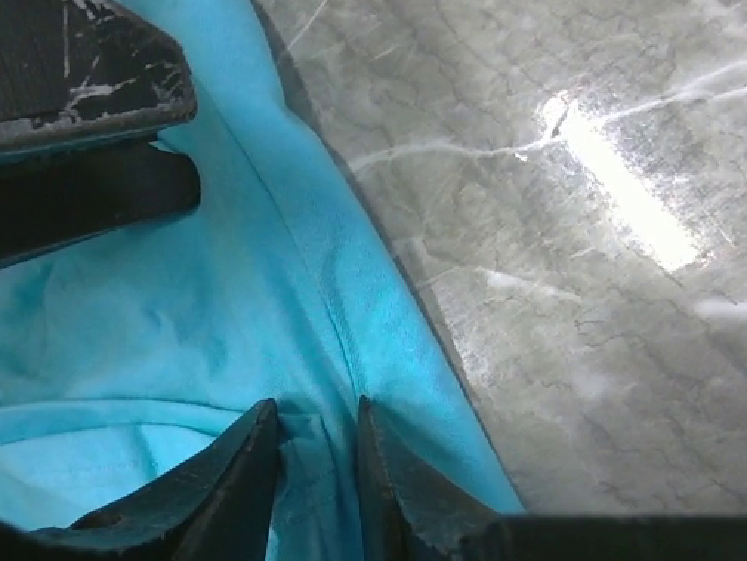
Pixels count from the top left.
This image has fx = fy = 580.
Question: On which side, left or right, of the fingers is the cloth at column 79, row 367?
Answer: Left

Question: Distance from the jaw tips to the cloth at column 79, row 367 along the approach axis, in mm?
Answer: 38 millimetres

